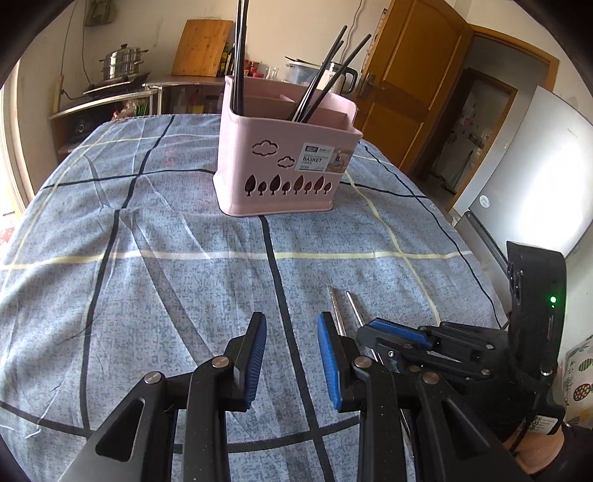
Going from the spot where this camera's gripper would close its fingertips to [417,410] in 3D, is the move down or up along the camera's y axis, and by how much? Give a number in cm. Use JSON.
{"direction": "down", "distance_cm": 1.9}

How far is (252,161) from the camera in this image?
202 millimetres

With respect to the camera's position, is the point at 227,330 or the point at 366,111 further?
the point at 366,111

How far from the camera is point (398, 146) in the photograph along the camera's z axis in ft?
4.889

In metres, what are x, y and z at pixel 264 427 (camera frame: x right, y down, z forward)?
(-0.019, 0.109, 0.118)

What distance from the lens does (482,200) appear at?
712mm

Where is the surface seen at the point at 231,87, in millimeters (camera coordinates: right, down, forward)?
(-60, -164, 165)

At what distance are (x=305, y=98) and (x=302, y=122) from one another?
31mm

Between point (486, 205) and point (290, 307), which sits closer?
point (290, 307)

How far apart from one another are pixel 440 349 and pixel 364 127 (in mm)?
1565

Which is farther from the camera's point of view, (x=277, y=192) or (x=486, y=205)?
(x=486, y=205)

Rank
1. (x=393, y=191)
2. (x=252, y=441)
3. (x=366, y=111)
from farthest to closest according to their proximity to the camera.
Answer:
(x=366, y=111)
(x=393, y=191)
(x=252, y=441)

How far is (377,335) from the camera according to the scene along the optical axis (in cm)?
16.6

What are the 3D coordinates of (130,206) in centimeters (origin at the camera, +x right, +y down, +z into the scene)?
(-18.5, -6.1, 20.4)

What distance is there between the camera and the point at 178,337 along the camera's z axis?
0.141 m

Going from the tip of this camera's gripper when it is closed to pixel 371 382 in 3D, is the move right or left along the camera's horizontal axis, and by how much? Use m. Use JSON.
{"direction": "right", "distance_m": 0.027}

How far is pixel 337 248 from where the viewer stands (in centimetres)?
24.8

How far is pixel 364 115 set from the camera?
1.243 meters

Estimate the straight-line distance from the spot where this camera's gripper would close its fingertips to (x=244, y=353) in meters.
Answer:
0.050

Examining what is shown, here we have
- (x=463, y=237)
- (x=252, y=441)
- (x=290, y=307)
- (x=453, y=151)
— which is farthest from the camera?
(x=453, y=151)

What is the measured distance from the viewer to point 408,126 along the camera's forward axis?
1350 millimetres

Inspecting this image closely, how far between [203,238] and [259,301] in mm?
82

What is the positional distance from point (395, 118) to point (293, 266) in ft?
5.425

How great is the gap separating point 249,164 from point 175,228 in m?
0.096

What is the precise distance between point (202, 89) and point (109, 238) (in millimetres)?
1425

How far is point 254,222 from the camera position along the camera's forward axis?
9.25 inches

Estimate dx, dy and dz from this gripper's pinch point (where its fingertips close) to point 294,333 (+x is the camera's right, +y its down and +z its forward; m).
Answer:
(0.001, 0.022, 0.040)
